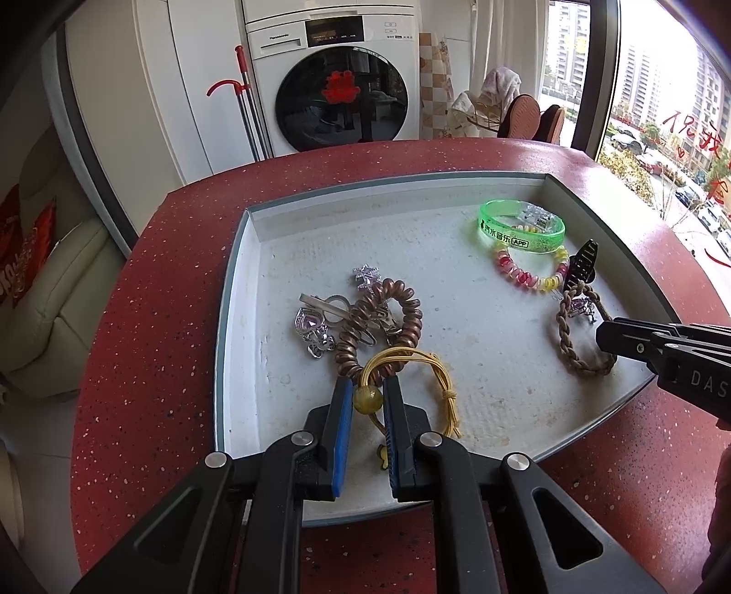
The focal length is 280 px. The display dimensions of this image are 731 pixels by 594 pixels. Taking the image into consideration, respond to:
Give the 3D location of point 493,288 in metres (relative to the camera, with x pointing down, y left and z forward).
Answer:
(-0.016, -0.083, 0.173)

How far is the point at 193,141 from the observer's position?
725 mm

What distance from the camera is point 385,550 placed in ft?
0.308

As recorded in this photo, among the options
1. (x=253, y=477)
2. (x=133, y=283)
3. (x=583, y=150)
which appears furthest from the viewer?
(x=583, y=150)

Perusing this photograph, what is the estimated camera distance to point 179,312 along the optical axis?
187mm

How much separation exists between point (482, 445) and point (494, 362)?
0.047 meters

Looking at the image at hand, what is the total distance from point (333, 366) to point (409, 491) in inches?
3.69

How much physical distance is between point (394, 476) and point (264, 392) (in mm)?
100

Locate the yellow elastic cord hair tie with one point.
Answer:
(430, 366)

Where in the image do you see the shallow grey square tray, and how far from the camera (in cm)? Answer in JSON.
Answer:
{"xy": [238, 293], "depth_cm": 16.1}

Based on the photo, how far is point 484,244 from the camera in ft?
0.656

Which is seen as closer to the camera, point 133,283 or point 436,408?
point 436,408

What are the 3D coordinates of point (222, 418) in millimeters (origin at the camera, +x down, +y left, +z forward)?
(46, 63, 104)

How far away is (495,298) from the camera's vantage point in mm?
168

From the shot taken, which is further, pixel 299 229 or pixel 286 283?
pixel 299 229

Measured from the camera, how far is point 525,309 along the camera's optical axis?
162 millimetres

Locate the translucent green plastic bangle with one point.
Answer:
(521,226)

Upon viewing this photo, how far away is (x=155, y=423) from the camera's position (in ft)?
0.439

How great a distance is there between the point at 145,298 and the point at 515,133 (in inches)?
36.11

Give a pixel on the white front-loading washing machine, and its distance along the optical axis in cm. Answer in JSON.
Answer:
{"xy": [338, 78], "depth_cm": 73.4}

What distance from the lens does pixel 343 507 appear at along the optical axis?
0.106 m

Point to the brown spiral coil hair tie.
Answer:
[379, 320]
